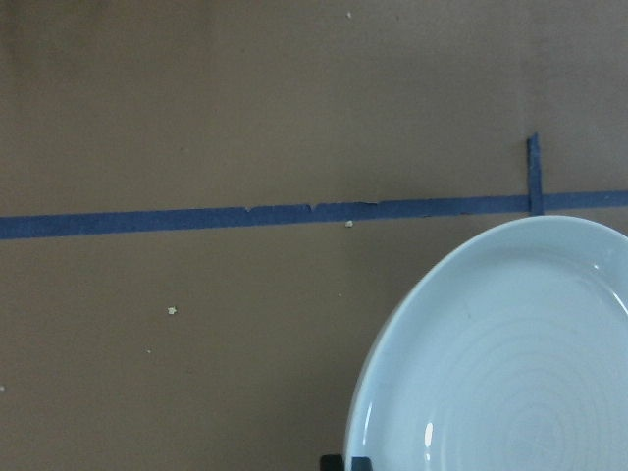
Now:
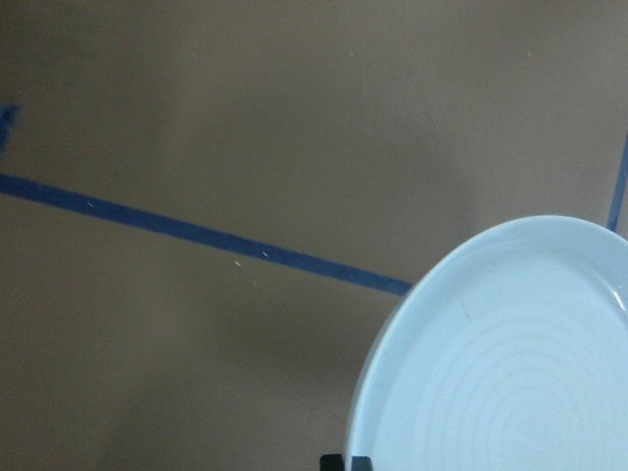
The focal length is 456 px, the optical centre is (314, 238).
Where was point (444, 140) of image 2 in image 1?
out of view
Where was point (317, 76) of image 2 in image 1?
out of view
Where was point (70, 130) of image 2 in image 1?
[573, 146]
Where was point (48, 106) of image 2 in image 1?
[554, 132]
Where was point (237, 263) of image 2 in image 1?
out of view
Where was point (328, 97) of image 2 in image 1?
out of view
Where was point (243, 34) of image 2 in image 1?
out of view
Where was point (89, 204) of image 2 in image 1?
[603, 199]
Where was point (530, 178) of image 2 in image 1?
out of view
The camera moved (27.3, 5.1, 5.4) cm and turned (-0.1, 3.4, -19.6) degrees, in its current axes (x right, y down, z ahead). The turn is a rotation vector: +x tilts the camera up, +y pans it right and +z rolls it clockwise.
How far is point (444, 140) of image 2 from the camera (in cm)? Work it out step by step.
Same point in image 1: out of view, so can't triangulate
Estimated depth ≈ 29.6 cm
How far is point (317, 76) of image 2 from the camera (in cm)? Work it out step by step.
Same point in image 1: out of view, so can't triangulate
Estimated depth ≈ 26.9 cm
